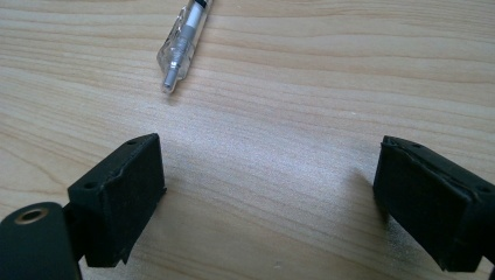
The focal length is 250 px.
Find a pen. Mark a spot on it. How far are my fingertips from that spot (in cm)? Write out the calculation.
Where the fingertips would meet: at (267, 154), depth ≈ 11.2 cm
Pen: at (174, 57), depth ≈ 11.9 cm
Forward = object depth - fingertip depth = 11.9 - 11.2 = 0.7 cm
Right of the fingertips ≈ -4.3 cm
Down from the fingertips ≈ -4.5 cm
Distance = sqrt(forward^2 + right^2 + down^2) = sqrt(0.7^2 + (-4.3)^2 + (-4.5)^2) = 6.3 cm
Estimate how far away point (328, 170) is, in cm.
10.4
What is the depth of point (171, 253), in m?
0.09
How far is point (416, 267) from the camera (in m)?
0.09
